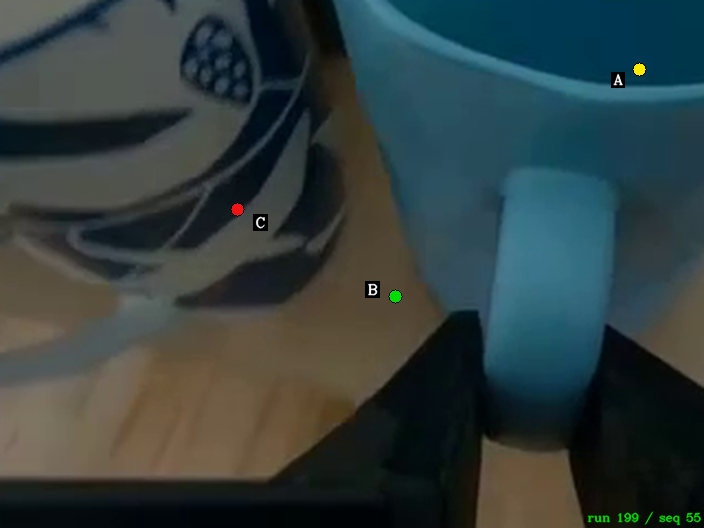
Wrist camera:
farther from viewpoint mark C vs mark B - mark B
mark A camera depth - 0.147 m
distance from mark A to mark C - 0.091 m
